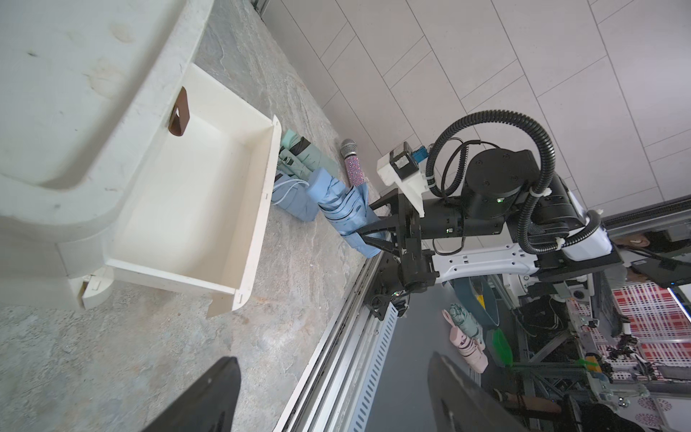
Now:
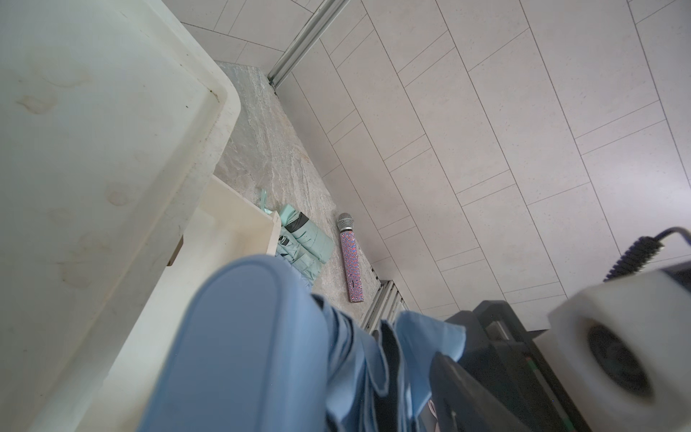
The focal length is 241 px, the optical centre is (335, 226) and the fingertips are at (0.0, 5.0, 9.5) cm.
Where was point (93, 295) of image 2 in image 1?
[118, 103]
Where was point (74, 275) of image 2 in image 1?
[99, 88]
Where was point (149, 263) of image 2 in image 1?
[159, 86]
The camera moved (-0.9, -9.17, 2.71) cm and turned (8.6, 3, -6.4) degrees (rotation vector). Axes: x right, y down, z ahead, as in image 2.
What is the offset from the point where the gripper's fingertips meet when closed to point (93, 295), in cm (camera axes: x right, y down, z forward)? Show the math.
In image 1: (118, 103)
Lens distortion: small, but non-square pixels can throw off triangulation
Depth by eye ≈ 11.8 cm
Right of the camera ≈ -11.8 cm
Down from the camera ≈ 3.1 cm
From the fingertips = (right, down, depth) - fingertips = (-11.8, 3.1, 11.8) - (0.0, 5.0, 9.5) = (-11.8, -1.9, 2.3) cm
Between the fingers? no
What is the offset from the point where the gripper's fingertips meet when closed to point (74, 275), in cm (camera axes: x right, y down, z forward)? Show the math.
In image 1: (99, 88)
Lens distortion: small
Corrected for the turn = (99, 88) rotated by (-8.6, -3, 6.4) degrees = (108, 102)
Disparity in y = 102 - 275 = -173 px
Pixels from centre = 102 - 226 = -124 px
Depth = (focal length * move down - pixels from centre * move ahead) / disparity = (241 * (-9.17) - (-124) * 2.71) / (-173) = (-2209.97 - (-336.04)) / (-173) = -1873.93 / (-173) = 10.8 cm
Right of the camera ≈ -11.7 cm
Down from the camera ≈ 2.0 cm
From the fingertips = (right, down, depth) - fingertips = (-11.7, 2.0, 10.8) - (0.0, 5.0, 9.5) = (-11.7, -3.0, 1.3) cm
Between the fingers? no
